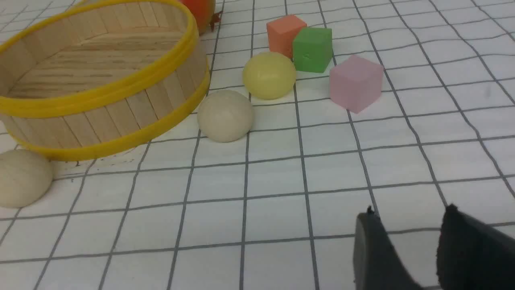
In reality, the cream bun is 5.2 centimetres wide.
